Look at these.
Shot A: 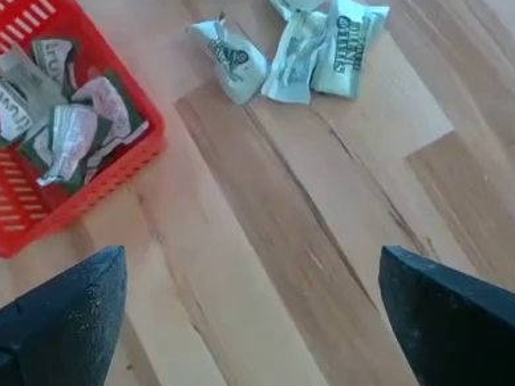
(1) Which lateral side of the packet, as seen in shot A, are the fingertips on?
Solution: left
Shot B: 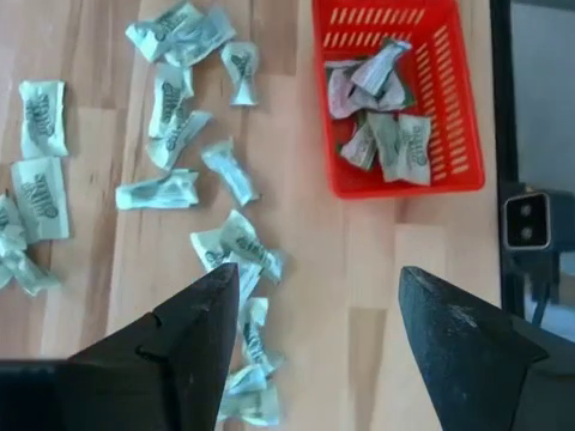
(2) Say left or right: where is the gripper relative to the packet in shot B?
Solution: right
